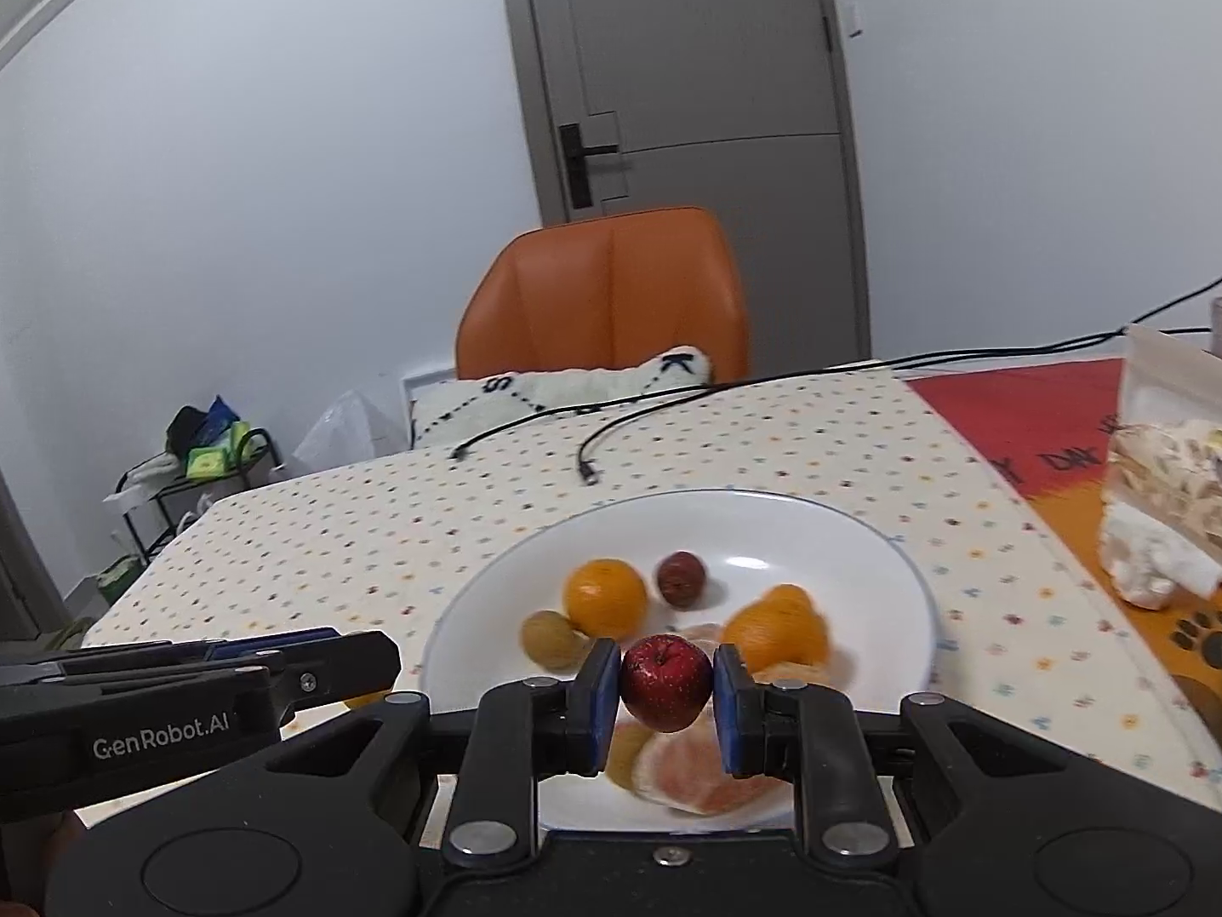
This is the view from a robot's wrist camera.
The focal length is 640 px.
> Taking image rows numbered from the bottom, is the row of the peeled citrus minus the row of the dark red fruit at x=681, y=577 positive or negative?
negative
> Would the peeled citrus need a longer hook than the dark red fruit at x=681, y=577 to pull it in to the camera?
no
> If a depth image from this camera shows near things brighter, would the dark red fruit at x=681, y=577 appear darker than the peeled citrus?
yes
